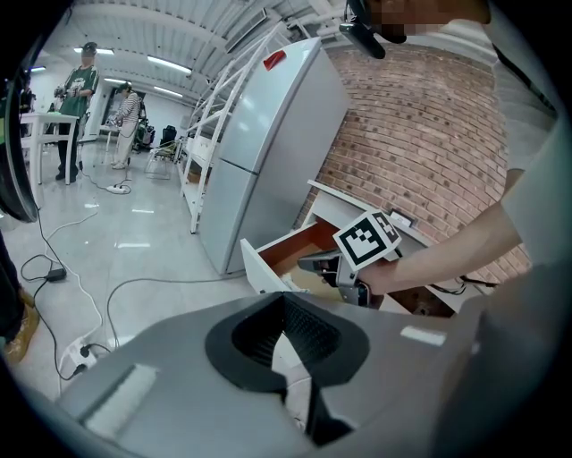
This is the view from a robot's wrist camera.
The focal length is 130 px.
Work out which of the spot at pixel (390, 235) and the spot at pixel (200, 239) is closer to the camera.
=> The spot at pixel (390, 235).
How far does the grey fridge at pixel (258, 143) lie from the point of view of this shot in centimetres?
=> 53.9cm.
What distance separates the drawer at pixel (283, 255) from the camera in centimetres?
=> 43.6cm.
